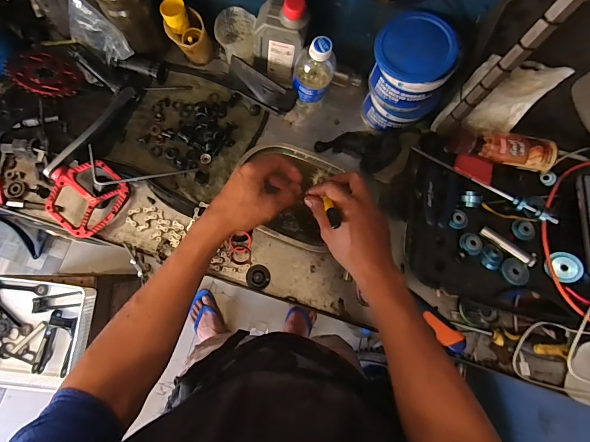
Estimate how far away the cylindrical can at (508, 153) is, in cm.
53.6
